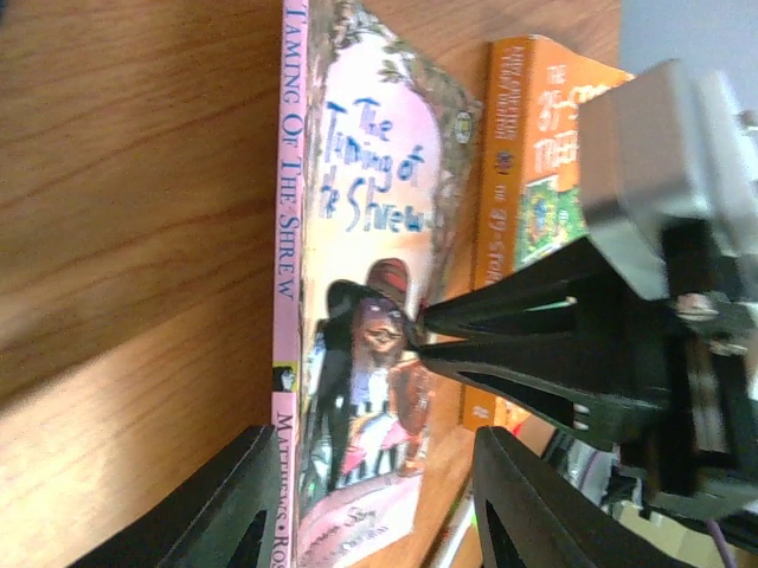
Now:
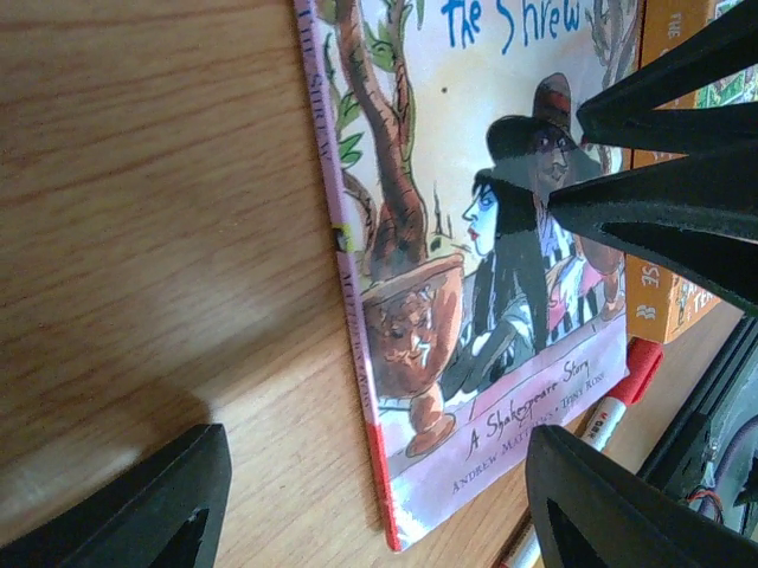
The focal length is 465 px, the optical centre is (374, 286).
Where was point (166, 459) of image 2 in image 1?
on the gripper
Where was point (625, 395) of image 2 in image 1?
hidden
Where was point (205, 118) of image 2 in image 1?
[205, 391]
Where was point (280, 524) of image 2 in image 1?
out of view
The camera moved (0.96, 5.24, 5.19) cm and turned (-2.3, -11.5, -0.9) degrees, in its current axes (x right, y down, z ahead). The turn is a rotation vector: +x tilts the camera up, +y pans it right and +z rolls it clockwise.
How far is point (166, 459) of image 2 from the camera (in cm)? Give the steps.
Same point in image 1: it moves with the camera, so can't triangulate
Depth by eye ≈ 7.5 cm
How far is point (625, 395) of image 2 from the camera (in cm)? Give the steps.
Same point in image 1: hidden, so can't triangulate
Depth by eye ≈ 22.1 cm
